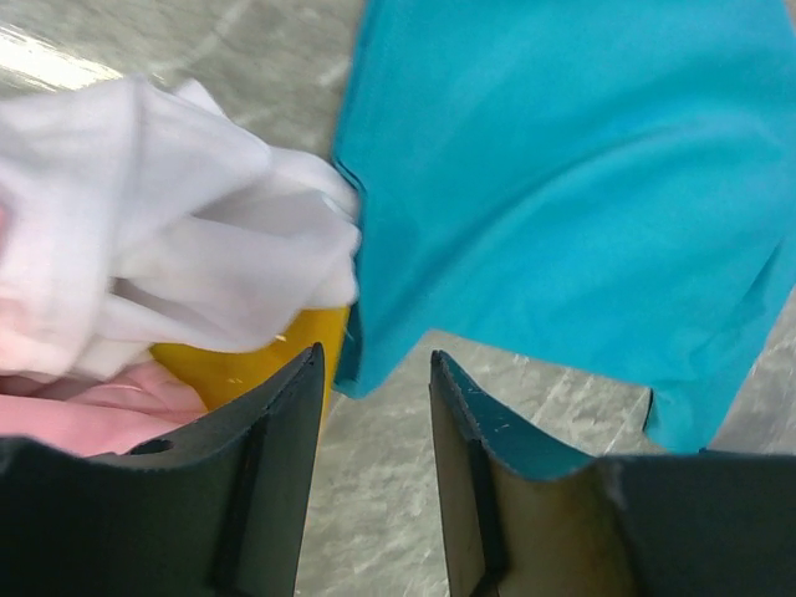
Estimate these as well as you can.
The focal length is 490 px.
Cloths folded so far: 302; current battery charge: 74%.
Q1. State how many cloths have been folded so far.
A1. 302 cloths

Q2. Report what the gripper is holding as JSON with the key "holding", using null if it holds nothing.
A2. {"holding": null}

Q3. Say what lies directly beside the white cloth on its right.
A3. A blue cloth lies directly to the right of the white cloth.

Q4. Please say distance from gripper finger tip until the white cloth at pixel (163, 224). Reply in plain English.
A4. The fingertips are 78 mm from the white cloth at pixel (163, 224).

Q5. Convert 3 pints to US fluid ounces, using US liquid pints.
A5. 48 US fluid ounces

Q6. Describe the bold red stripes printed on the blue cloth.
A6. The blue cloth has no red stripes; it looks plain.

